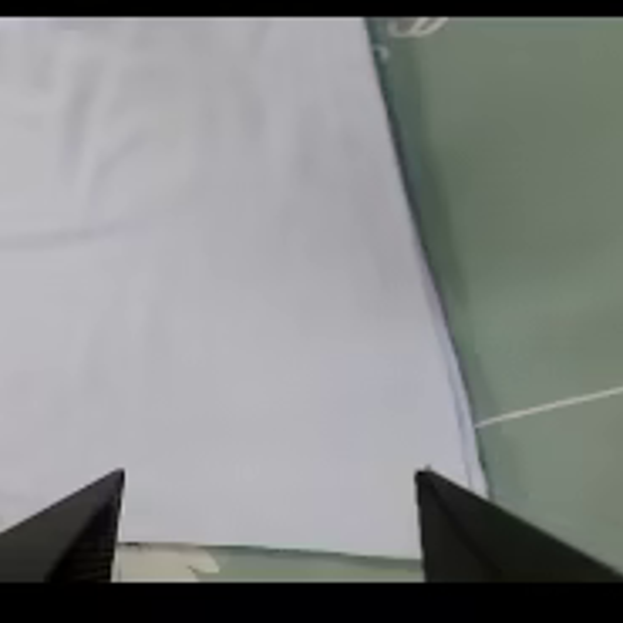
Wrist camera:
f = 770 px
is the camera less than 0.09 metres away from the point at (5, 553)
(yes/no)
no
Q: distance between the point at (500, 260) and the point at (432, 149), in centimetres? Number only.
3.9
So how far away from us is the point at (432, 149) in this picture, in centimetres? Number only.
23.9
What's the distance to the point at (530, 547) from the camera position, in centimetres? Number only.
14.8
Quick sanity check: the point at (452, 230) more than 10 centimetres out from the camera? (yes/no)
yes
